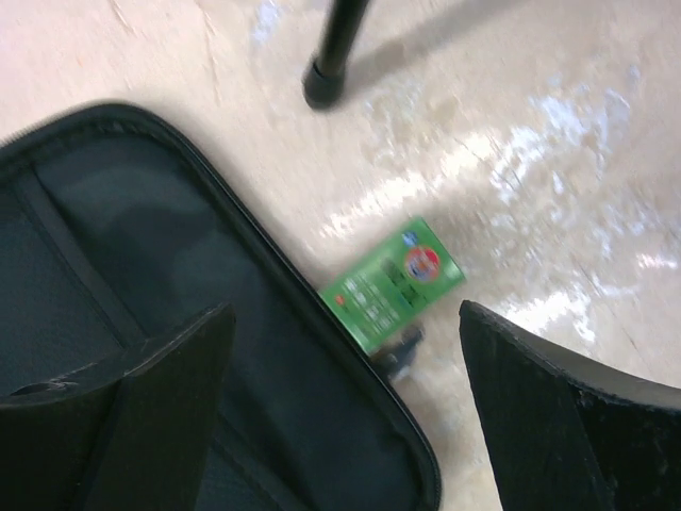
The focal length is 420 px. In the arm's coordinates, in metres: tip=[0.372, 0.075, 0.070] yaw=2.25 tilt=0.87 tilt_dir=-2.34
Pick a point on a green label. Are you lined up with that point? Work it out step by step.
Green label: pixel (410, 270)
Going straight down, the gripper lands at: (359, 300)
Offset right in the image ≈ 0.023 m
Offset up in the image ≈ 0.014 m
Image right, in the arm's axes = (cos(yaw), sin(yaw)) = (cos(2.25), sin(2.25)) = (-0.628, 0.778)
Image up, in the arm's axes = (-sin(yaw), cos(yaw)) = (-0.778, -0.628)
Move = offset right × image right + offset up × image up = 0.023 × (-0.628, 0.778) + 0.014 × (-0.778, -0.628) = (-0.025, 0.009) m
New position = tip + move = (0.372, 0.075) + (-0.025, 0.009) = (0.347, 0.084) m
Distance to move = √((-0.025)² + 0.009²) = 0.027 m
Lined up (within 0.02 m)? 0.027 ≥ 0.02, so no
